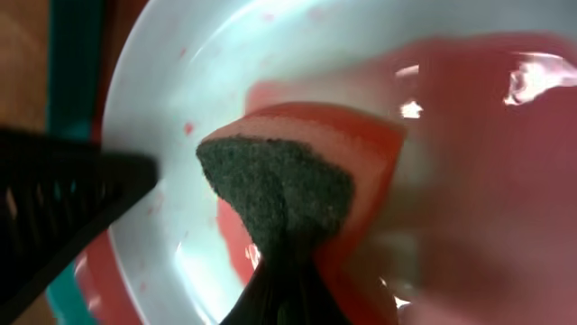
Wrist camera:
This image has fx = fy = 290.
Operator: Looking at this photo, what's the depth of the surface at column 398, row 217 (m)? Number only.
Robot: 0.088
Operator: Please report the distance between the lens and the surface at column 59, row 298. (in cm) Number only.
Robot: 19.1
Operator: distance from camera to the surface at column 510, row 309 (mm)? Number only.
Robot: 83
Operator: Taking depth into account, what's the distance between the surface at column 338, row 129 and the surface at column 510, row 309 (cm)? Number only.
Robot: 7.1
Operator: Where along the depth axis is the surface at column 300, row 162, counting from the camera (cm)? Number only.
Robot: 8.9
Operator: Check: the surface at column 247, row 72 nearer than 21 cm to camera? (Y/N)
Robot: Y
